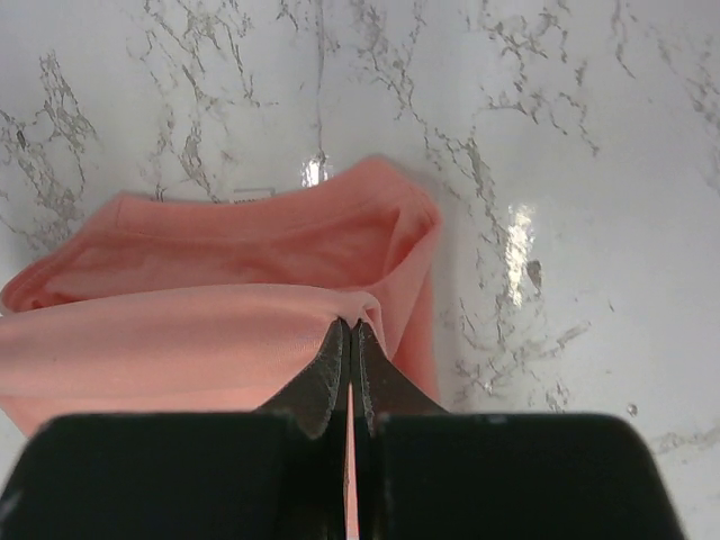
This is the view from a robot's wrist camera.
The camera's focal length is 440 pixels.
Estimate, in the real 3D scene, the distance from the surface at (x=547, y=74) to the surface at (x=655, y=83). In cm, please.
4.4 cm
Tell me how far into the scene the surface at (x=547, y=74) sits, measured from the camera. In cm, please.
19.0 cm
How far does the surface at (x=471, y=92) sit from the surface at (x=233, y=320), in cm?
14.6 cm
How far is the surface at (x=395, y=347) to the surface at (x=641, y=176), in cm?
13.6 cm
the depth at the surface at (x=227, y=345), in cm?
18.7 cm
